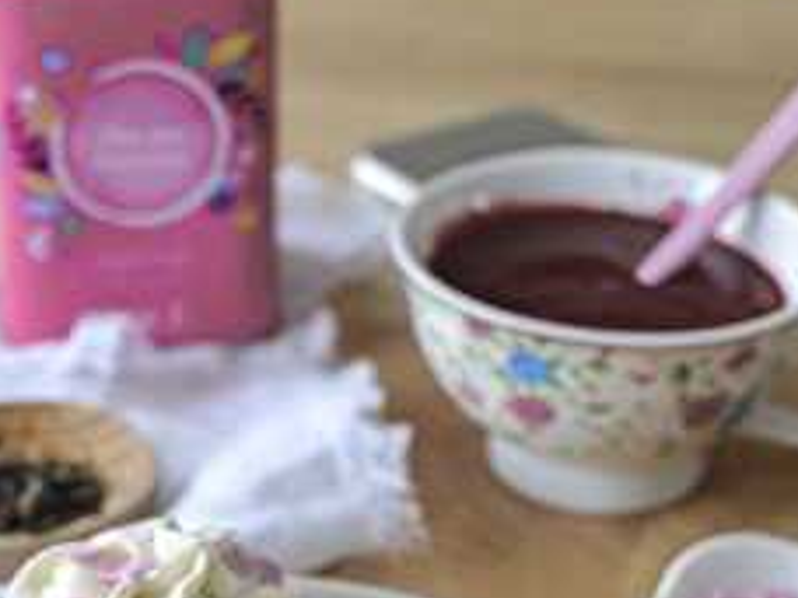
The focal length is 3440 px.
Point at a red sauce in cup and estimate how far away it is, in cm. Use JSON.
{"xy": [593, 271], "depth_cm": 82.1}
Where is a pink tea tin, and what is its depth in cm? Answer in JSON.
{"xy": [131, 110], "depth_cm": 82.8}
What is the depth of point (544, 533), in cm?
81.6
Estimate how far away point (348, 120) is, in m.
0.994
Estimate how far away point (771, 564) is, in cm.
77.3
